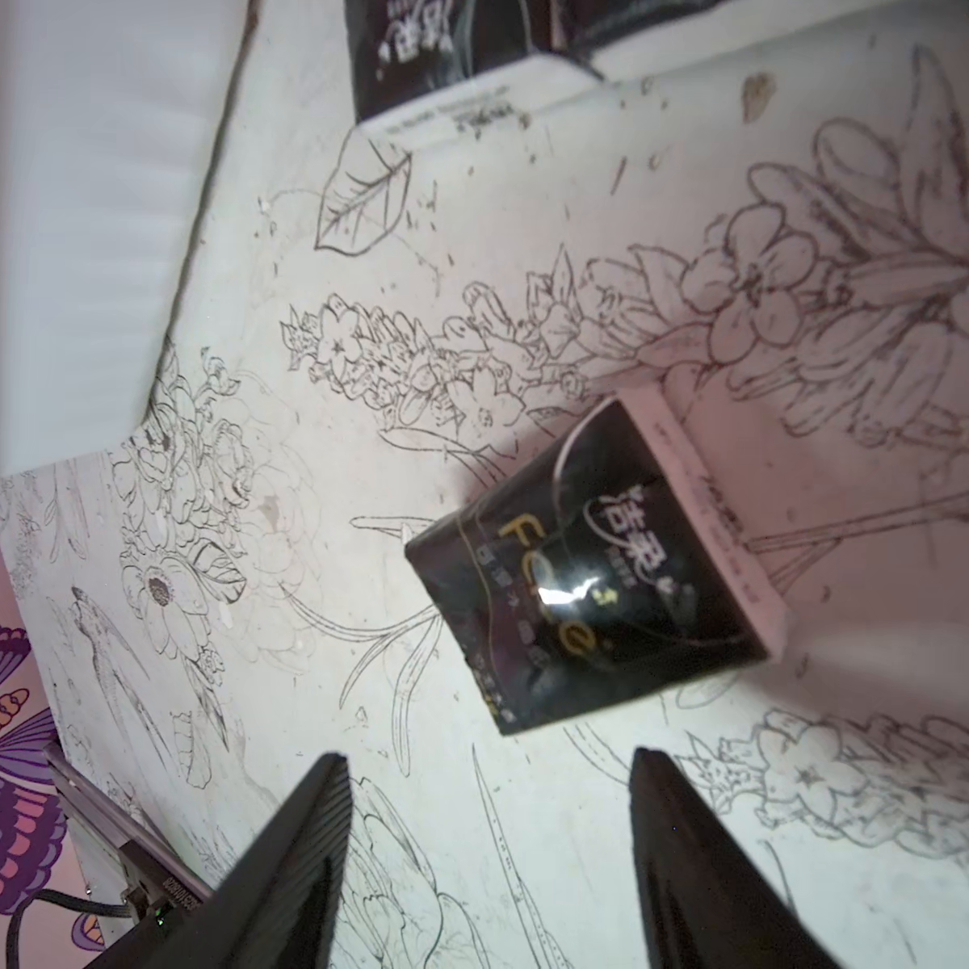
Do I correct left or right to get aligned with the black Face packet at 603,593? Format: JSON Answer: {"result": "right"}
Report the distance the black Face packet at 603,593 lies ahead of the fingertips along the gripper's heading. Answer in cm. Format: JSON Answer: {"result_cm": 1.4}
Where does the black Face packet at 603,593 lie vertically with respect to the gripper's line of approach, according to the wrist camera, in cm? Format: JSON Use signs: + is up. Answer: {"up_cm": 2.8}
